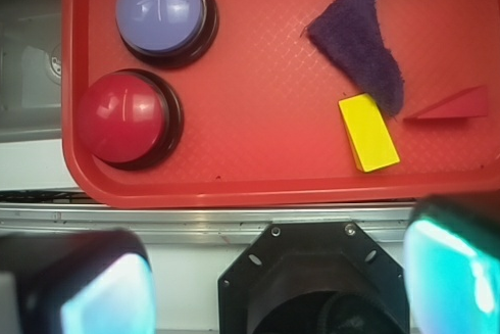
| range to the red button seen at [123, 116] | 254 millimeters |
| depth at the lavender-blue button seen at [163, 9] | 257 millimeters |
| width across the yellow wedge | 32 millimeters |
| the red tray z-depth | 286 millimeters |
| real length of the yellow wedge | 64 millimeters |
